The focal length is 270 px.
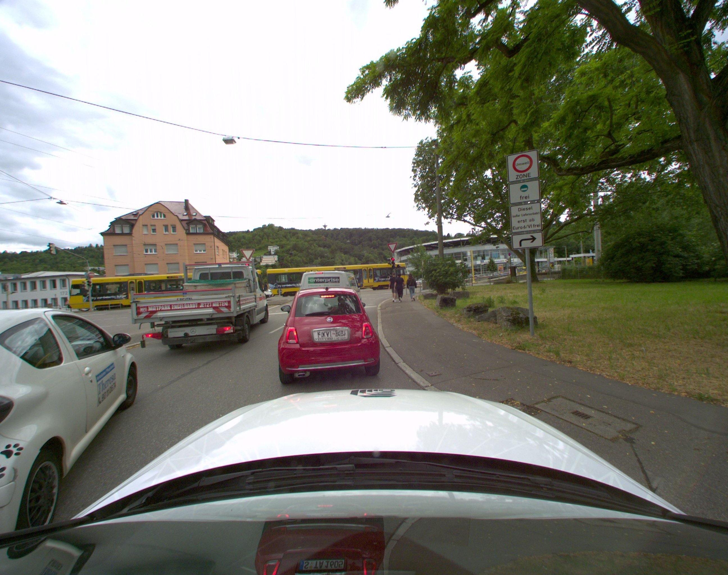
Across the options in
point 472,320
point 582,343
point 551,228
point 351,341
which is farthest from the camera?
point 551,228

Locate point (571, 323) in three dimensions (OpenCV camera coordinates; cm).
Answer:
(498, 90, 669)

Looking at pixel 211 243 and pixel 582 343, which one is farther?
pixel 211 243

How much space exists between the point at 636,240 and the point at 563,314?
17.0m

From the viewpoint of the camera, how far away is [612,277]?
21.5 metres

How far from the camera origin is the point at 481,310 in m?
8.62

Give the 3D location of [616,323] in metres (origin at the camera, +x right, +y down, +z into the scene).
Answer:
(5.63, 0.85, 6.19)

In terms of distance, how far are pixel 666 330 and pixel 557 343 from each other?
86.6 inches

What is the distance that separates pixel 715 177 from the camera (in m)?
4.05

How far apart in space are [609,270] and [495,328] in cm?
2168

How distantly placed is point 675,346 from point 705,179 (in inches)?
102

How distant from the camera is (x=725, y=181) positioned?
4003 mm

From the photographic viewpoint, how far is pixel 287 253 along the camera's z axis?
110ft

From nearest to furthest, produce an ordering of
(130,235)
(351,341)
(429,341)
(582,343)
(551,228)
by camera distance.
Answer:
1. (351,341)
2. (582,343)
3. (429,341)
4. (551,228)
5. (130,235)

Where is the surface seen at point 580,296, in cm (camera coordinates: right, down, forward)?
(880, 45, 1132)

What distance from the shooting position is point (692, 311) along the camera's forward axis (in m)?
6.69

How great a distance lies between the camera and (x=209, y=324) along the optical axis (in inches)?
268

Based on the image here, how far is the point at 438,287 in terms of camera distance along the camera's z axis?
18.5m

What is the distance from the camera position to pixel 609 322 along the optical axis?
6.30 meters

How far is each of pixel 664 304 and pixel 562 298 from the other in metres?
3.16

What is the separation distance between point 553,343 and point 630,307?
193 inches

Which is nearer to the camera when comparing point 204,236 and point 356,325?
point 356,325

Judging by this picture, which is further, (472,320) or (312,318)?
(472,320)
